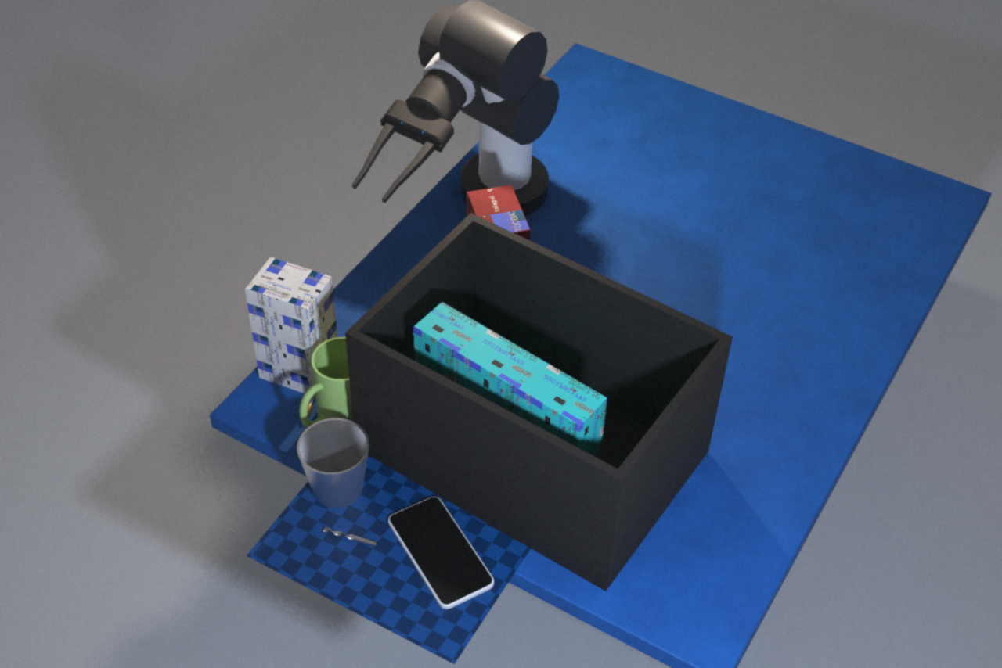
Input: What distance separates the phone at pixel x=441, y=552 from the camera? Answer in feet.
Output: 5.4
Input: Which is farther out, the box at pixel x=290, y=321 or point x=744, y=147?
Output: point x=744, y=147
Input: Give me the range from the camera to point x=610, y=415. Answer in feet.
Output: 6.0
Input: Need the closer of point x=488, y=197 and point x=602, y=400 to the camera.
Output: point x=602, y=400
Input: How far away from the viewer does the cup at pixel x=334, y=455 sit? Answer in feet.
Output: 5.7
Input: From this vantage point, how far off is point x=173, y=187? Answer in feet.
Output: 10.1
